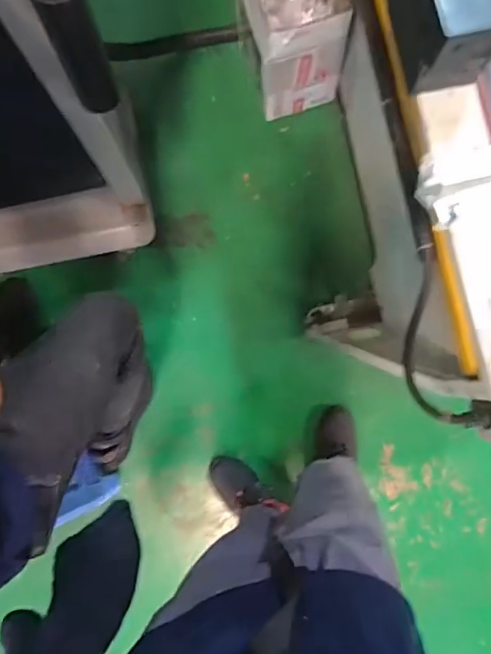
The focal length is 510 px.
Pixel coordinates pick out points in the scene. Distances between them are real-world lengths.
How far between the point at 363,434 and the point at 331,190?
69.6 cm

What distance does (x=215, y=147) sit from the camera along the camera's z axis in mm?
1462

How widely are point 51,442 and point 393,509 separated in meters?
0.913

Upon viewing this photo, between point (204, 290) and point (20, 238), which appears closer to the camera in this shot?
point (20, 238)

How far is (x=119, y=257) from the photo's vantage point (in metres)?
1.350

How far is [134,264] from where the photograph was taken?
1.446m

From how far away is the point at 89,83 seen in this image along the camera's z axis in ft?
2.601

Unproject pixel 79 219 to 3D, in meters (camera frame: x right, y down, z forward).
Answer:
(-0.420, -0.275, 1.289)

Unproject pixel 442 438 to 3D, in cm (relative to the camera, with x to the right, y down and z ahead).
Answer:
(52.3, 29.6, 133.7)

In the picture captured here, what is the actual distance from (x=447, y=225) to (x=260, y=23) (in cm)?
79.0

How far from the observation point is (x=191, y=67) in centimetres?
146.9

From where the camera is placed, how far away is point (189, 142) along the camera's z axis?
4.810 feet

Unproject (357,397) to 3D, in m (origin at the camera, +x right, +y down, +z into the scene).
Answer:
(0.303, 0.188, 1.367)

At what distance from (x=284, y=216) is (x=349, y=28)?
508 mm

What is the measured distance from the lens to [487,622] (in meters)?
1.284

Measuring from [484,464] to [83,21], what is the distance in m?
1.358

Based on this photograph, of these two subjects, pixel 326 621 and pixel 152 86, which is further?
pixel 152 86

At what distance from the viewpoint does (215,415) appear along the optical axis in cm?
140.6

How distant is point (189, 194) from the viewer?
147.2cm

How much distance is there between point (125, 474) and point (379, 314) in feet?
2.649

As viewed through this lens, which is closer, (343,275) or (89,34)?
(89,34)

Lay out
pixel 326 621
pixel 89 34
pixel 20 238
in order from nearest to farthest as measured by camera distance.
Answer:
pixel 326 621 < pixel 89 34 < pixel 20 238

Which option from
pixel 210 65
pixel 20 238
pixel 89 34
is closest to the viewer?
pixel 89 34
